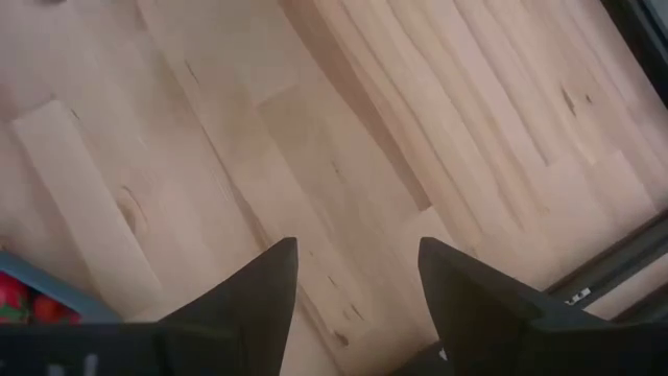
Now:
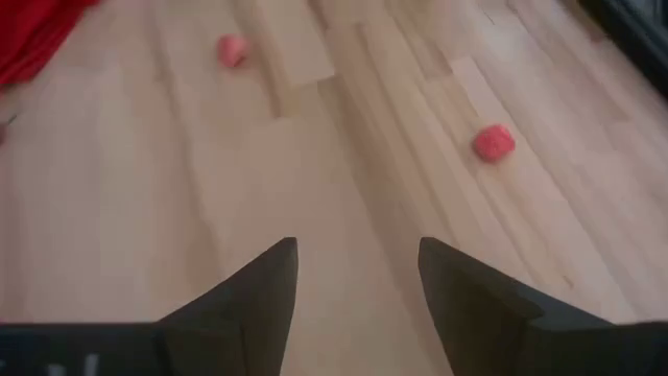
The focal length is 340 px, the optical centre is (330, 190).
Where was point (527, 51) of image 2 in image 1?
out of view
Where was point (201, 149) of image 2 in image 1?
out of view
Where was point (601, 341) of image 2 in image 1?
on the gripper
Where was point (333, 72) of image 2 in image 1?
out of view
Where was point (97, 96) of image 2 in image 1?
out of view
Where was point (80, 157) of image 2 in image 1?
out of view
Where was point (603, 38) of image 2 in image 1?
out of view
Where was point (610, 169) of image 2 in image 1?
out of view
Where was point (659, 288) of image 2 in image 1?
out of view
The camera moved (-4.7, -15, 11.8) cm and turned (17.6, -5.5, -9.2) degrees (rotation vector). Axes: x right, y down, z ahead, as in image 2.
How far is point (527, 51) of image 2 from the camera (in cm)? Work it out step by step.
In image 1: out of view, so can't triangulate
Depth ≈ 30.7 cm
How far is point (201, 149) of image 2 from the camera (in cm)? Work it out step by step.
In image 1: out of view, so can't triangulate
Depth ≈ 26.4 cm
